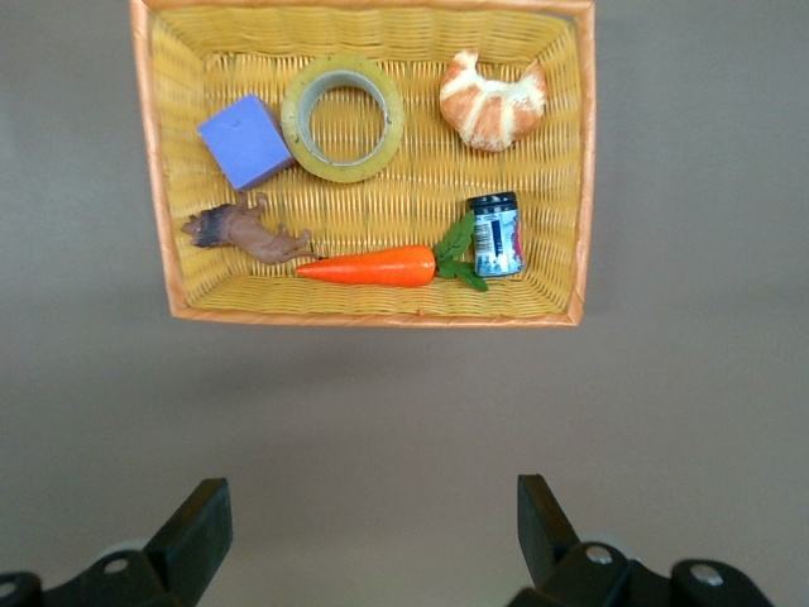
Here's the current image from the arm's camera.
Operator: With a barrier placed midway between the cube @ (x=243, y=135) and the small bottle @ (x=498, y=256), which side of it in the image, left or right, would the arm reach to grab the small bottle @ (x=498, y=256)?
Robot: Right
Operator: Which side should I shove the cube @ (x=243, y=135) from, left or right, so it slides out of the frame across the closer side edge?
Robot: Right
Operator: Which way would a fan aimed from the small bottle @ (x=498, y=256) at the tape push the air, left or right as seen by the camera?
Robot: Left
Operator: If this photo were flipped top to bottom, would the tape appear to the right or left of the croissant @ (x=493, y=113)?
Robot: Left
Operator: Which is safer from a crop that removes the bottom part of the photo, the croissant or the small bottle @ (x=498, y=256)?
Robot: The croissant
